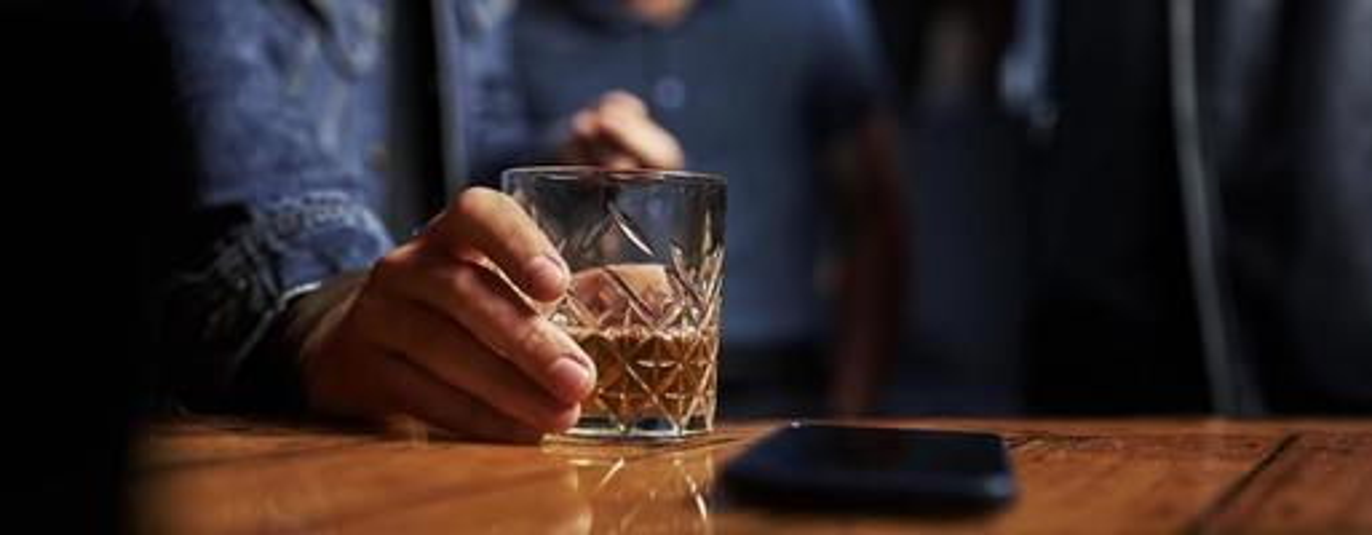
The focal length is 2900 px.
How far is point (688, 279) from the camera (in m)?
1.219
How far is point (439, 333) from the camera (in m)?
1.243
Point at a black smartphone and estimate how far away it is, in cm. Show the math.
Pixel: (873, 469)
Edge pixels: (726, 469), (1012, 474)
Span in pixels = sqrt((1012 - 726)^2 + (474 - 469)^2) = 286 px
Actual span ≈ 9.5 cm
Depth = focal length * actual span / span in pixels = 2900 * 9.5 / 286 = 96.3 cm
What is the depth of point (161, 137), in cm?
73.4
